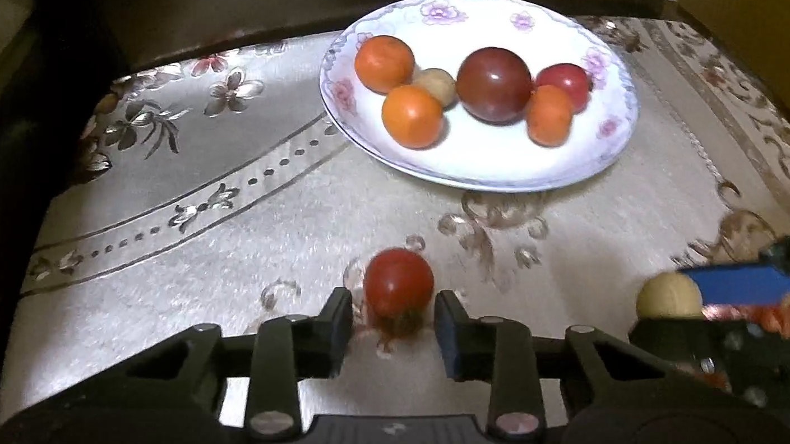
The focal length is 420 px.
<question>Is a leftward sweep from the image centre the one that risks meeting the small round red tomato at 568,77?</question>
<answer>No.</answer>
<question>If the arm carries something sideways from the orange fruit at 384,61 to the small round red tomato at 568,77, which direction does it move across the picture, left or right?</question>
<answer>Right.</answer>
